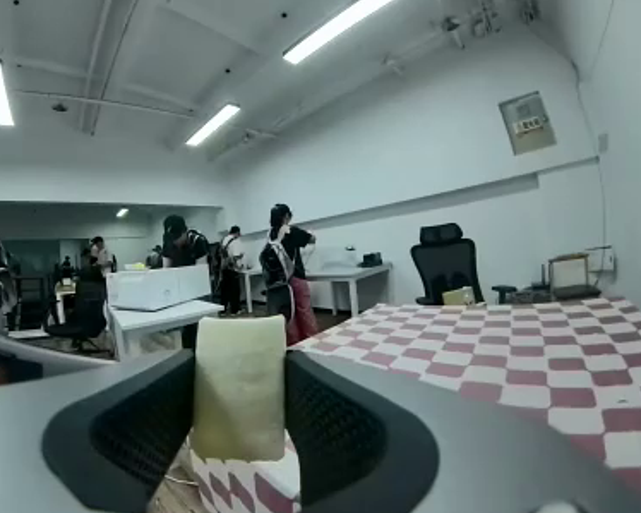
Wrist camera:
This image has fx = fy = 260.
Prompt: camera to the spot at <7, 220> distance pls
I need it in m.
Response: 2.50 meters

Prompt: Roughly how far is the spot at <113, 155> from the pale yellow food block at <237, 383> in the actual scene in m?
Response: 4.90 meters

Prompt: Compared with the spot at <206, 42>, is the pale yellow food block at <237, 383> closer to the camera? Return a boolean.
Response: true

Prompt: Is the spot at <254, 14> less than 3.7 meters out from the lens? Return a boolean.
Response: true

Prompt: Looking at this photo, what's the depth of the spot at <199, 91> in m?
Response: 2.94 meters

